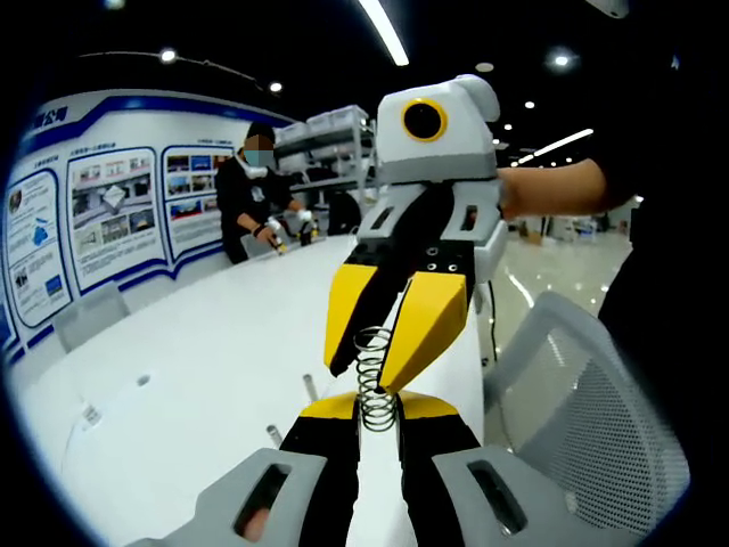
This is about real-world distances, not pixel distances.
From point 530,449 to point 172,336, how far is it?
77.4 centimetres

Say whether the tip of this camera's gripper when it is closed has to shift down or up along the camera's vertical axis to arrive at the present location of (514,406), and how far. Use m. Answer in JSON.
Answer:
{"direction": "down", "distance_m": 0.106}

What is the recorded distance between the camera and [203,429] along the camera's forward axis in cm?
23.2

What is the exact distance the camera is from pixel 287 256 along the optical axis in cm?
127.3

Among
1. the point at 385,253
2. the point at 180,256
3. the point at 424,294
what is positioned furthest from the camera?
the point at 180,256

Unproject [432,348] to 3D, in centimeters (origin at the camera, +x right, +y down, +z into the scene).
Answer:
(2.2, 2.5, 8.2)

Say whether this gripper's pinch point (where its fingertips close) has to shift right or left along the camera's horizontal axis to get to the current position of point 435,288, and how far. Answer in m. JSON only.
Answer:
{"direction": "right", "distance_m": 0.020}

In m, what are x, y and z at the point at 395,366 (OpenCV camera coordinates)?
(0.008, 0.028, 0.075)

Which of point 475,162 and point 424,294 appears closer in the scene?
point 424,294

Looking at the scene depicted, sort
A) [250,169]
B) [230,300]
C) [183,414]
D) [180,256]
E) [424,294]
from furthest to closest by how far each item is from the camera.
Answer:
[180,256]
[250,169]
[230,300]
[183,414]
[424,294]

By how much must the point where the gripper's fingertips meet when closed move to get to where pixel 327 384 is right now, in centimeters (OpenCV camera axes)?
(-7.2, 10.3, 22.8)

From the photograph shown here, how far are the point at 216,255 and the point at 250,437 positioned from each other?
2465 millimetres

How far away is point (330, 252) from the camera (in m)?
1.256

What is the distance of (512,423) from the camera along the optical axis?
0.750ft

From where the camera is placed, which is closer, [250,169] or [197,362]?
[197,362]

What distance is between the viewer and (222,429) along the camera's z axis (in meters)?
0.242

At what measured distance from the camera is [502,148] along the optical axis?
461.1 centimetres

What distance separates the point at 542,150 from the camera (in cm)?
409.8

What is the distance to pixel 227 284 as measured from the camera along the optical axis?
2.893 feet

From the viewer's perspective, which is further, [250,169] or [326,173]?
[326,173]

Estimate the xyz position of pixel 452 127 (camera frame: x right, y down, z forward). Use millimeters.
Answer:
(46, -87, 113)

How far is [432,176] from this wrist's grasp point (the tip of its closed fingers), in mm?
132

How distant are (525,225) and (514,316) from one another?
3.536 meters

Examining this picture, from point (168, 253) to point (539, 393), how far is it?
98.16 inches

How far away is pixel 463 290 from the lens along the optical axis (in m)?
0.085

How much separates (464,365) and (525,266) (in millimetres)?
3549

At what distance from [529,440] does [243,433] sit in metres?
0.356
